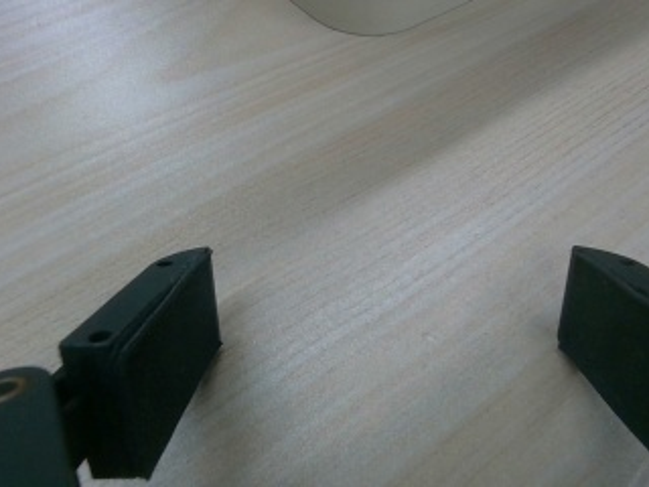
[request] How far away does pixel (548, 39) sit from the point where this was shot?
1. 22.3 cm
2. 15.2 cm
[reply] 2
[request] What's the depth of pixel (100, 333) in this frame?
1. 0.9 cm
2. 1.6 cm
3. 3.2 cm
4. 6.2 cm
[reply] 4
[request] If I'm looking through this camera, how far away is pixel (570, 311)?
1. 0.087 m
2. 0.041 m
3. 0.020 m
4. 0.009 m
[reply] 1
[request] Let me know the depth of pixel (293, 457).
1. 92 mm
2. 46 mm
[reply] 1
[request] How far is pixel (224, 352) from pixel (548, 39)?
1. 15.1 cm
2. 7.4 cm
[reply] 1
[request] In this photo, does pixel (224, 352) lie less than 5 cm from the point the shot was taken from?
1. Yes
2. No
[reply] 2
